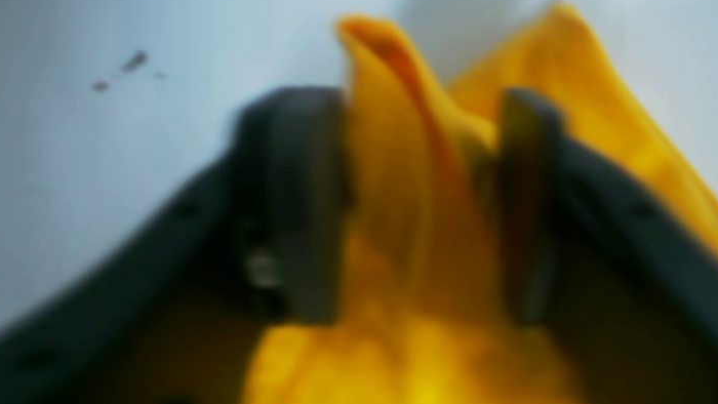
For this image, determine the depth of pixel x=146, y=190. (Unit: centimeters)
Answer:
Around 21.9 cm.
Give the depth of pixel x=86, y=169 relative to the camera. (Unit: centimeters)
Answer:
22.4 cm from the camera.
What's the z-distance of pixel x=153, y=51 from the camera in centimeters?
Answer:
It's roughly 21.5 cm from the lens.
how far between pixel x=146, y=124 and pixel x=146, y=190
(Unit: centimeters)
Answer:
About 2.5 cm.
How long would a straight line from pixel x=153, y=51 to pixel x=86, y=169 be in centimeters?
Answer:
Estimated: 5.2 cm.
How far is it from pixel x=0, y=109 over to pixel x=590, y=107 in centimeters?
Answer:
Just about 22.1 cm.
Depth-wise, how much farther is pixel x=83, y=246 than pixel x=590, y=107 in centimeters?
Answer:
5.7 cm more distance.
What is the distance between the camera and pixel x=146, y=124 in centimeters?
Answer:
Close to 21.7 cm.
